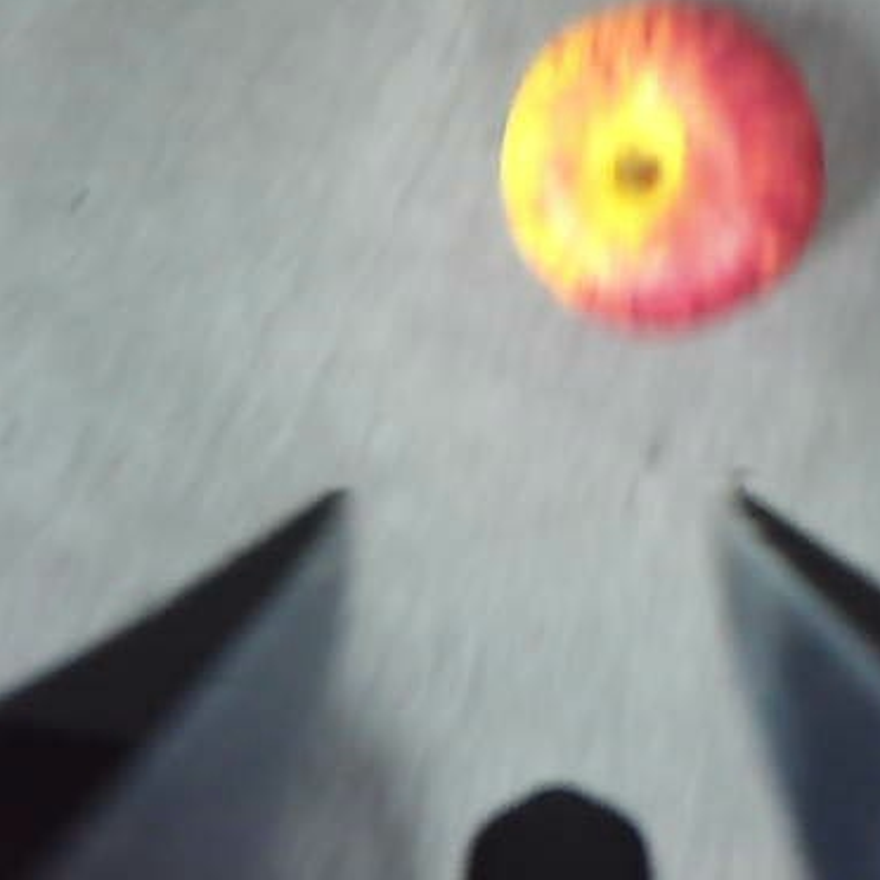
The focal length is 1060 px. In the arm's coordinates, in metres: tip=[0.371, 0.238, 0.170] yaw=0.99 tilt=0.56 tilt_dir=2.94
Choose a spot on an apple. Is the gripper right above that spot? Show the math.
Apple: pixel (663, 152)
Going straight down, the gripper lands at: (668, 491)
Offset right in the image ≈ 0.006 m
Offset up in the image ≈ 0.072 m
Image right, in the arm's axes = (cos(yaw), sin(yaw)) = (cos(0.99), sin(0.99)) = (0.549, 0.836)
Image up, in the arm's axes = (-sin(yaw), cos(yaw)) = (-0.836, 0.549)
Move = offset right * image right + offset up * image up = 0.006 * (0.549, 0.836) + 0.072 * (-0.836, 0.549) = (-0.057, 0.045) m
Goal = tip + move = (0.371, 0.238) + (-0.057, 0.045) = (0.314, 0.283) m
Distance to move = sqrt((-0.057)^2 + 0.045^2) = 0.073 m
Lined up (within 0.02 m)? 0.073 >= 0.02, so no
